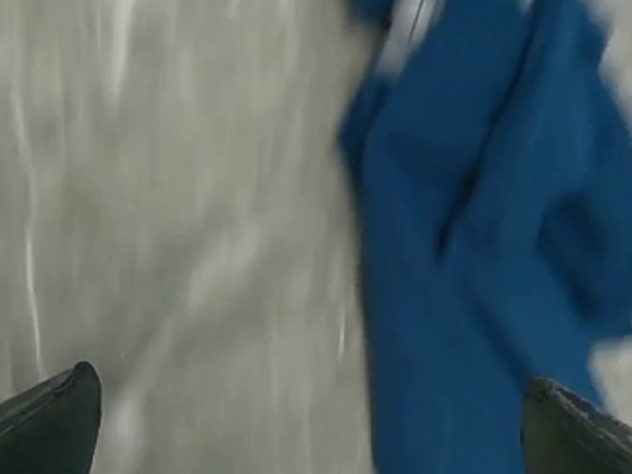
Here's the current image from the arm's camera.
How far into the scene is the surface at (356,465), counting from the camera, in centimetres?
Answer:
The depth is 32.7 centimetres.
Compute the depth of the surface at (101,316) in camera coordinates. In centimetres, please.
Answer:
Somewhere near 28.0 centimetres.
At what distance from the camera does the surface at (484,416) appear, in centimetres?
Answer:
About 33.0 centimetres.
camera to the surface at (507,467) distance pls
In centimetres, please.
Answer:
Its depth is about 33.9 centimetres.
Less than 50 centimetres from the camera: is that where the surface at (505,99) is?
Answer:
yes
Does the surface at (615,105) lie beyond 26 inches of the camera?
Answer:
no
